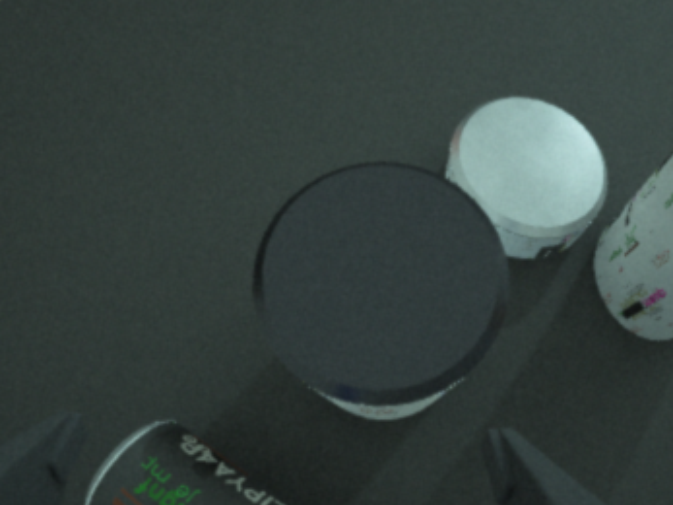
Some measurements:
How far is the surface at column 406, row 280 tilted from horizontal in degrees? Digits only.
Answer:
0
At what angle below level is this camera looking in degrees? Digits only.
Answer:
67
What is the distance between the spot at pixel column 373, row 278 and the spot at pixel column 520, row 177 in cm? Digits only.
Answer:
12.8
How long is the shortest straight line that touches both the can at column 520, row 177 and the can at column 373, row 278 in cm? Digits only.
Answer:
3.5
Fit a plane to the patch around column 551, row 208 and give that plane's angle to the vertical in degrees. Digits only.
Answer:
90
